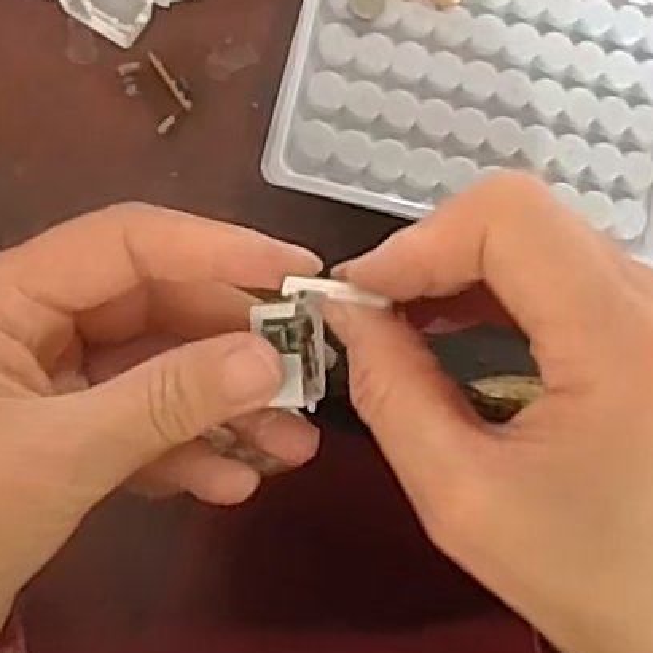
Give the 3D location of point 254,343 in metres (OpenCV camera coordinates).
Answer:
(-0.016, 0.003, 0.224)

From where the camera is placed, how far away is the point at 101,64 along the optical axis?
0.983 feet

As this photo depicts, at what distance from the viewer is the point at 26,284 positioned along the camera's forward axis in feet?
0.722

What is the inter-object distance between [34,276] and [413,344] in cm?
8.8

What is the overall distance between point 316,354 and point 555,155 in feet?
0.370

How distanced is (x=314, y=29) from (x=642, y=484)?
0.172m

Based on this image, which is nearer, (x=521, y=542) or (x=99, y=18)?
(x=521, y=542)

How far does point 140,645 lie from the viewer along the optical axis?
405 mm

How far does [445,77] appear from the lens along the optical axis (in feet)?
0.959

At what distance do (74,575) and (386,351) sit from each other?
24.1cm

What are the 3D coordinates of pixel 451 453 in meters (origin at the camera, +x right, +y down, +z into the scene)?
(0.026, 0.025, 0.198)

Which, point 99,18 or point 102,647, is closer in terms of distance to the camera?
point 99,18

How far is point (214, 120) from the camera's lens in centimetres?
30.5

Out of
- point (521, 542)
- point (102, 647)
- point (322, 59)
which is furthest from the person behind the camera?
point (102, 647)

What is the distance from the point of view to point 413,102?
0.289m

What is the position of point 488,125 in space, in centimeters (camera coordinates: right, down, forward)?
(5.2, -6.4, 29.4)

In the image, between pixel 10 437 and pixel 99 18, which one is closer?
pixel 10 437

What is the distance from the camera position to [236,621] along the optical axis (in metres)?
0.413

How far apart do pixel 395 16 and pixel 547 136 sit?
62mm

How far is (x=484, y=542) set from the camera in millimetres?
195

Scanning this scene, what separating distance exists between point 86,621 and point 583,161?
0.264 m

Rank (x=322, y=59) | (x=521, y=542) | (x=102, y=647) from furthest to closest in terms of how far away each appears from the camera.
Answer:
(x=102, y=647)
(x=322, y=59)
(x=521, y=542)

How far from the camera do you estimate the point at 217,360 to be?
0.225 metres
